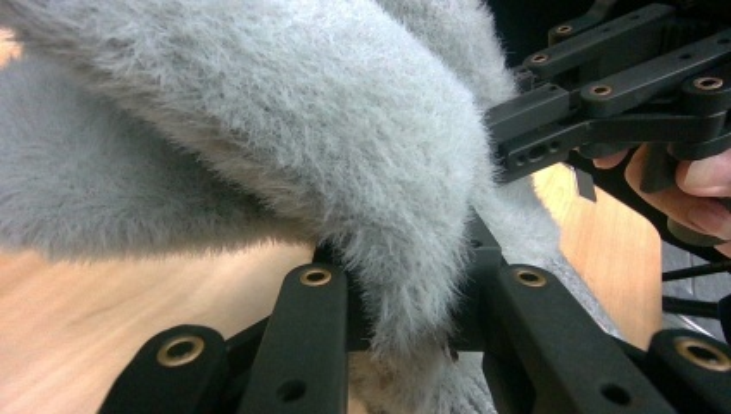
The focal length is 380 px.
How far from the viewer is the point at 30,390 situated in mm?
179

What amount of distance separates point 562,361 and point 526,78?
0.11 meters

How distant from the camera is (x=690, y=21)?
4.80 inches

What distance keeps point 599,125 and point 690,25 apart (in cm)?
5.6

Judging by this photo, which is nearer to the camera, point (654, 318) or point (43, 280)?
point (43, 280)

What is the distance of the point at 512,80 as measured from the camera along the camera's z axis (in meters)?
0.13

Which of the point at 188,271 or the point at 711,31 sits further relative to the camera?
the point at 188,271

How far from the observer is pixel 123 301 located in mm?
214

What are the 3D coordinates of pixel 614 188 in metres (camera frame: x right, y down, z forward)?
(0.284, -0.021, 0.425)

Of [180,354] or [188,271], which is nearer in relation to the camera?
[180,354]

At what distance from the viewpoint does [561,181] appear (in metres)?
0.41

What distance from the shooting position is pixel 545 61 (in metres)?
0.13

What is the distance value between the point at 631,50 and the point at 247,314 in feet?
0.75

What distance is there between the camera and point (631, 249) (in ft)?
1.23

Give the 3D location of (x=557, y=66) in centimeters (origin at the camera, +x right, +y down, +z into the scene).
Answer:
(6.7, -5.0, 13.1)

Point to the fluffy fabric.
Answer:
[285,147]

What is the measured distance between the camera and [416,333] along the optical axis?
81 mm

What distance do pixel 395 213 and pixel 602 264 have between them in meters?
0.35
